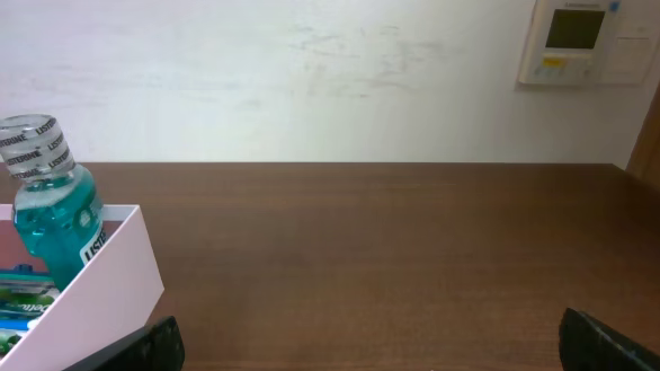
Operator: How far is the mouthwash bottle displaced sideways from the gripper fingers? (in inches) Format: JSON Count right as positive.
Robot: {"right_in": -7.3}
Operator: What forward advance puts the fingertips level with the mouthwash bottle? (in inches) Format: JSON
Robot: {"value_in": 5.2}
